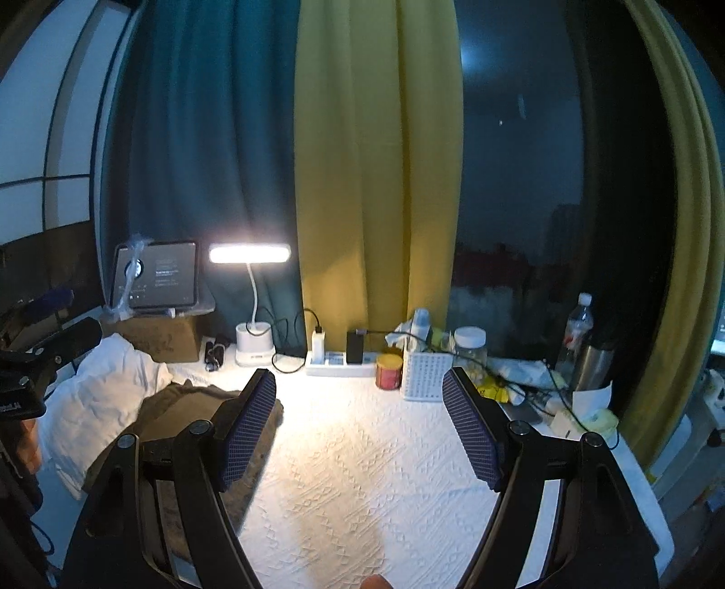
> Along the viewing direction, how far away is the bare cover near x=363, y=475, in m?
0.363 metres.
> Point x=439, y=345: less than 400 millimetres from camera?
No.
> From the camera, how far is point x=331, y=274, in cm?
60.9 centimetres.
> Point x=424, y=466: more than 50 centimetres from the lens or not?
No.
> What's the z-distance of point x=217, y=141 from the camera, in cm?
48.2 centimetres.
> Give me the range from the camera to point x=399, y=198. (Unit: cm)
57.5 centimetres.
